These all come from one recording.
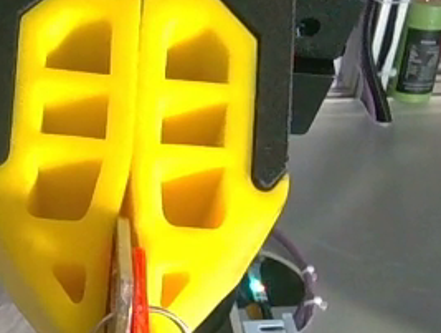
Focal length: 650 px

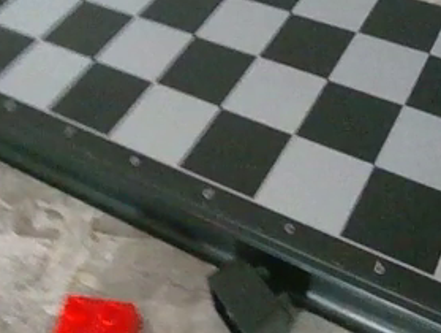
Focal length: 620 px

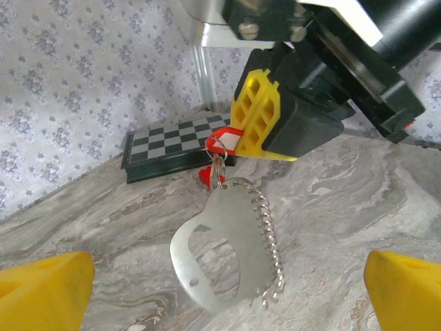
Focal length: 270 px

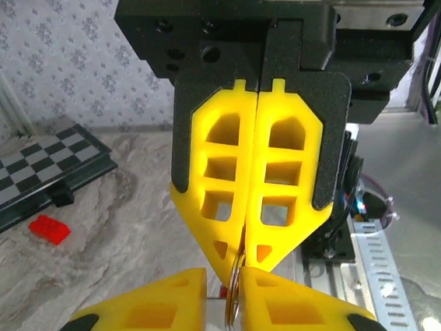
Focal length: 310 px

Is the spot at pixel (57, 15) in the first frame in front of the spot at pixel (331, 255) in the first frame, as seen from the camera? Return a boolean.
true
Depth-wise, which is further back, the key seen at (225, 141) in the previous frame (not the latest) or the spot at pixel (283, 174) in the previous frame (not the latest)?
Between the key seen at (225, 141) in the previous frame (not the latest) and the spot at pixel (283, 174) in the previous frame (not the latest), the more distant from the lens is the spot at pixel (283, 174) in the previous frame (not the latest).
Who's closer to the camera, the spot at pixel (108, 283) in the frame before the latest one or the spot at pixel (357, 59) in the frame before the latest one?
Looking at the spot at pixel (108, 283) in the frame before the latest one and the spot at pixel (357, 59) in the frame before the latest one, what sits nearer the lens is the spot at pixel (357, 59) in the frame before the latest one.
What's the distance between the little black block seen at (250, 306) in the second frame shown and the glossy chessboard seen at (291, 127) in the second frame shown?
The Euclidean distance from the little black block seen at (250, 306) in the second frame shown to the glossy chessboard seen at (291, 127) in the second frame shown measures 86 millimetres.
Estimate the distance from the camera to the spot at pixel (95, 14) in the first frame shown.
Relative to the camera, the spot at pixel (95, 14) in the first frame shown sits at a depth of 107 millimetres.
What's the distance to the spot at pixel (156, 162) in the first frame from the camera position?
In camera coordinates, the spot at pixel (156, 162) in the first frame has a depth of 101 millimetres.
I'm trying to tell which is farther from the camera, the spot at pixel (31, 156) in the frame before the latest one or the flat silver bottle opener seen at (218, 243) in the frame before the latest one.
Seen from the camera, of the spot at pixel (31, 156) in the frame before the latest one and the flat silver bottle opener seen at (218, 243) in the frame before the latest one the further one is the spot at pixel (31, 156) in the frame before the latest one.
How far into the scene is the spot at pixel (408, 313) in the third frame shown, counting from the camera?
Seen from the camera, the spot at pixel (408, 313) in the third frame shown lies at a depth of 72 millimetres.
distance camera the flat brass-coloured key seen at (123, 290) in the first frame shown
Measured from the camera, the flat brass-coloured key seen at (123, 290) in the first frame shown is 92 millimetres away.
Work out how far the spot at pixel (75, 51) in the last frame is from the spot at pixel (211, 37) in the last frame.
The spot at pixel (75, 51) in the last frame and the spot at pixel (211, 37) in the last frame are 735 millimetres apart.
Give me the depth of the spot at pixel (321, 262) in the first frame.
The camera's distance to the spot at pixel (321, 262) in the first frame comes out to 544 millimetres.
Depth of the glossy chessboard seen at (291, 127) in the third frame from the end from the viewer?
The distance between the lens and the glossy chessboard seen at (291, 127) in the third frame from the end is 292 millimetres.
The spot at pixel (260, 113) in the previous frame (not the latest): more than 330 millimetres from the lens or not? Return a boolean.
false
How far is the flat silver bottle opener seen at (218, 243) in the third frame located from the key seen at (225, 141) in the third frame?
The Euclidean distance from the flat silver bottle opener seen at (218, 243) in the third frame to the key seen at (225, 141) in the third frame measures 278 millimetres.
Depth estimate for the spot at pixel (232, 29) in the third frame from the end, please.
The z-distance from the camera to the spot at pixel (232, 29) in the third frame from the end is 337 millimetres.
